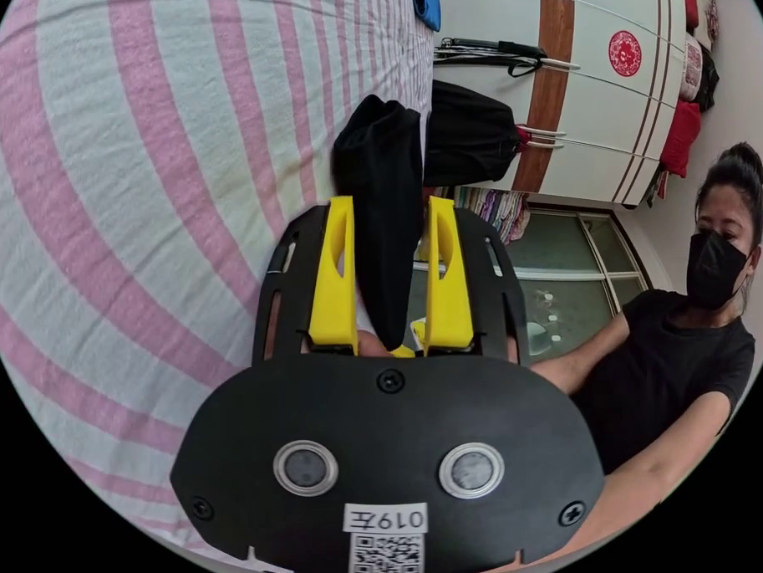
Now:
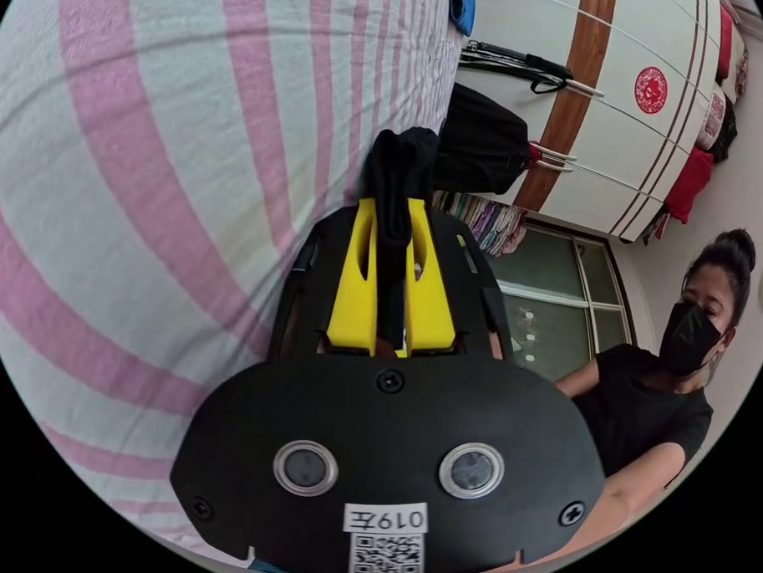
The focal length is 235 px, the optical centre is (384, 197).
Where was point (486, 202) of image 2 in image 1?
[486, 192]
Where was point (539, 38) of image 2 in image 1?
[507, 23]
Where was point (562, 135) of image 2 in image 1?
[547, 113]
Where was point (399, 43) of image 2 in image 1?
[371, 29]
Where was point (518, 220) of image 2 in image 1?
[520, 204]
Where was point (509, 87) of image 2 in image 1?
[487, 76]
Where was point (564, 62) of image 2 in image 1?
[536, 42]
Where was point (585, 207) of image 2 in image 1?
[583, 179]
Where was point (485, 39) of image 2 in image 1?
[456, 35]
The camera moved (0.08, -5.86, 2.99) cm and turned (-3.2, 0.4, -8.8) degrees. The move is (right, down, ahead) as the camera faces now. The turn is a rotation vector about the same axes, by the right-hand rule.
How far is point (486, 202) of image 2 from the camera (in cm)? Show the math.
Same point in image 1: (486, 192)
Lens distortion: small
Without the rotation = (486, 192) rotated by (3.2, -0.4, 8.8) degrees = (485, 194)
Disparity in y = 194 − 202 = -8 px, too small to triangulate
Depth by eye ≈ 184.5 cm
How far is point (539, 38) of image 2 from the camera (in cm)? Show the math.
Same point in image 1: (507, 23)
Lens distortion: too large to triangulate
Depth by eye ≈ 95.4 cm
